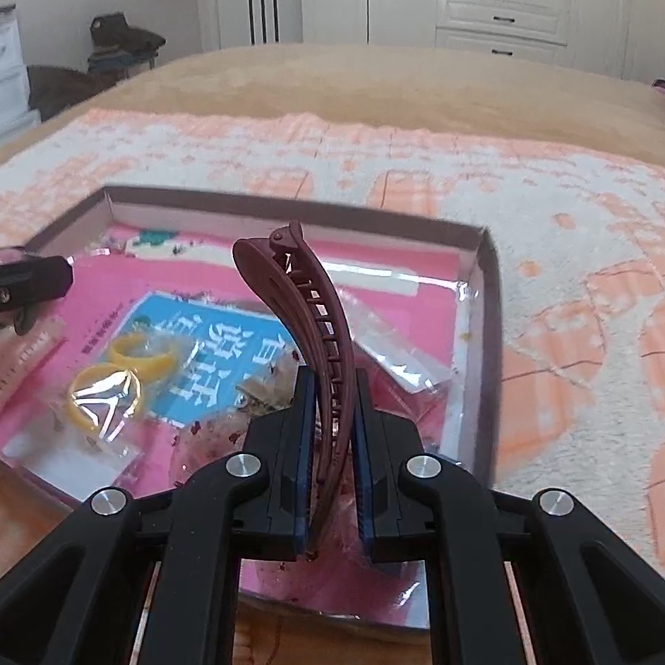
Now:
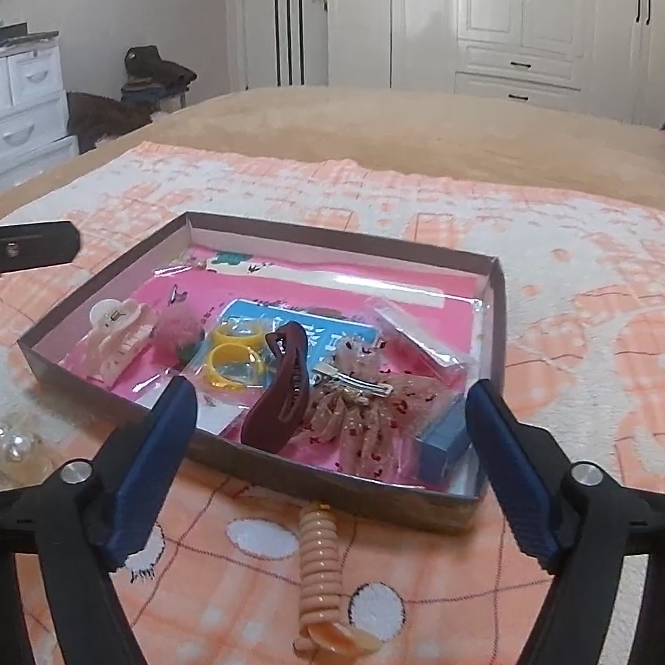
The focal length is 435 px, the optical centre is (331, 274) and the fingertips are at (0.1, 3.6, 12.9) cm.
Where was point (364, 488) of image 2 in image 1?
[285, 611]
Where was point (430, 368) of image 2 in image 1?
[393, 395]
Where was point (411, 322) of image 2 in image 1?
[372, 320]
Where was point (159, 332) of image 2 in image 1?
[58, 340]
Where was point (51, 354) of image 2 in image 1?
out of view
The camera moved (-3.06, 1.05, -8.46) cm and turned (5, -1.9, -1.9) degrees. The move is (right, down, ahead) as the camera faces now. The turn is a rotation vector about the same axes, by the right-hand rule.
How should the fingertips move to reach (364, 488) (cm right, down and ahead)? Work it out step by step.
Same point in image 1: (285, 611)
Lens distortion: too large to triangulate
Depth by eye ~ 17.4 cm
Right of the camera ~ 1.5 cm
Down from the camera ~ 9.4 cm
Offset = (right, down, depth) - fingertips = (1.5, 9.4, 17.4) - (0.1, 3.6, 12.9) = (1.4, 5.8, 4.5) cm
Would closing now pinch that exact spot? no
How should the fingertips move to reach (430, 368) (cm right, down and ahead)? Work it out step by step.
Same point in image 1: (393, 395)
Lens distortion: small
With the camera's turn undone = (393, 395) rotated by (-5, 1.9, 1.9) degrees = (405, 440)
Shift in y = 440 - 368 = 72 px
Pixels from centre = 440 - 274 = 166 px
Depth = (focal length * move down - pixels from centre * move ahead) / shift = (435 * 1.05 - 166 * (-8.46)) / 72 = (456.75 - (-1404.36)) / 72 = 1861.11 / 72 = 25.8 cm
Right of the camera ~ 6.1 cm
Down from the camera ~ 5.8 cm
Offset = (right, down, depth) - fingertips = (6.1, 5.8, 25.8) - (0.1, 3.6, 12.9) = (6.0, 2.2, 12.9) cm
Would closing now pinch that exact spot? no
